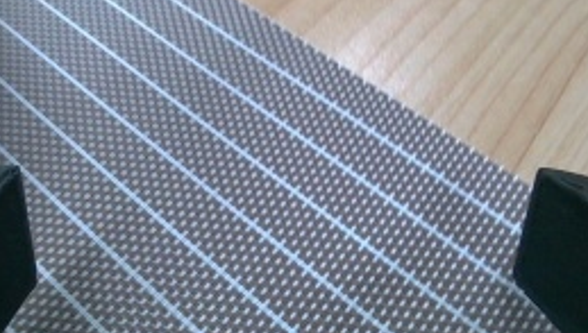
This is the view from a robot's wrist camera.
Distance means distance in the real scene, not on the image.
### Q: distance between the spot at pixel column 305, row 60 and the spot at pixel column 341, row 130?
About 0.024m apart.

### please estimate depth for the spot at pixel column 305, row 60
Roughly 0.135m.

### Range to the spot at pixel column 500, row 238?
Roughly 0.115m.

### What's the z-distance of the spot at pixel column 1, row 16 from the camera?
Around 0.134m.

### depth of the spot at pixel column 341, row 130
Close to 0.125m.

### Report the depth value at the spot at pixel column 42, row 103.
0.121m, roughly.

